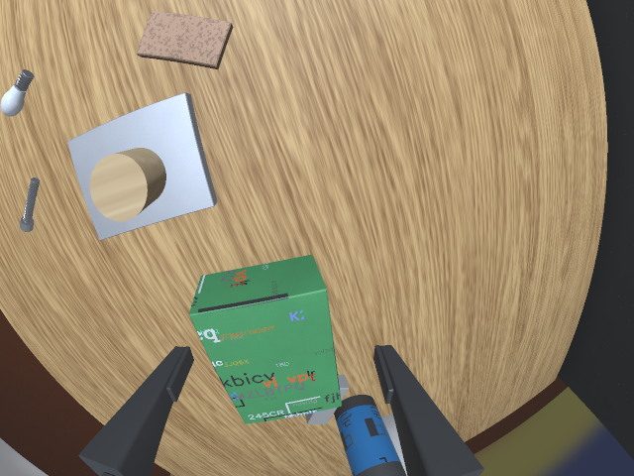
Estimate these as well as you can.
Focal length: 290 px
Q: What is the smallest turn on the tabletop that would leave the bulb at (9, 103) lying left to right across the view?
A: 42 degrees
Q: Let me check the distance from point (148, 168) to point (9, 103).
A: 14 centimetres
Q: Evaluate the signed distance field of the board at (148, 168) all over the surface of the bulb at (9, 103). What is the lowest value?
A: 6 centimetres
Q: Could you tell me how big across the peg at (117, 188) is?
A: 3 centimetres
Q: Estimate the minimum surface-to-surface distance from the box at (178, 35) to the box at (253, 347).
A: 13 centimetres
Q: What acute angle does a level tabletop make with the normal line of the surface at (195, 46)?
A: 90 degrees
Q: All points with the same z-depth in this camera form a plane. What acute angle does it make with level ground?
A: 25 degrees
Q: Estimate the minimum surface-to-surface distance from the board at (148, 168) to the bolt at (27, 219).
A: 4 centimetres
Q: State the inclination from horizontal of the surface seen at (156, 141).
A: 0 degrees
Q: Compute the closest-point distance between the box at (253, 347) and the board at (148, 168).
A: 5 centimetres
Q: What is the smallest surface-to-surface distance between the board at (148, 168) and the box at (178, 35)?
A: 2 centimetres
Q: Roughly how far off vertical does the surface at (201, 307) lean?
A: 1 degree
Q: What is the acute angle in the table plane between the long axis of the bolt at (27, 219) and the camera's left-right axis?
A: 55 degrees
